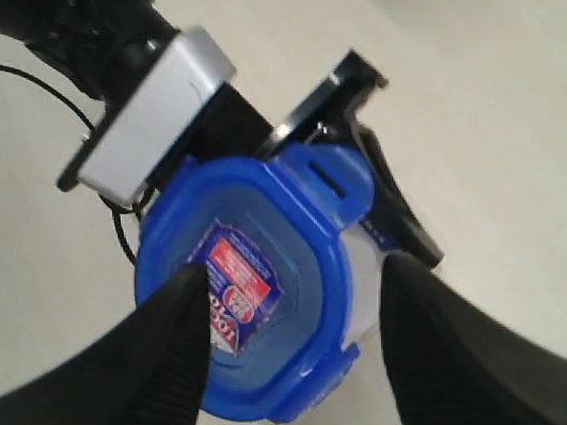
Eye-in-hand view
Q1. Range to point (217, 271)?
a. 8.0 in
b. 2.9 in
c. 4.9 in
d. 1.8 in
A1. a.

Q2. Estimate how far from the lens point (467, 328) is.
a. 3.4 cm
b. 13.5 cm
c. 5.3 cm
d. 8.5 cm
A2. d.

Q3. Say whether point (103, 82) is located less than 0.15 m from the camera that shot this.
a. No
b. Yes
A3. a.

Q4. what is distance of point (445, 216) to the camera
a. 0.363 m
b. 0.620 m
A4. a.

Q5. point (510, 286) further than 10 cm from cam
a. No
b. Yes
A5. b.

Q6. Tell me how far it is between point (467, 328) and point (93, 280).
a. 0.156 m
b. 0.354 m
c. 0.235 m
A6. b.

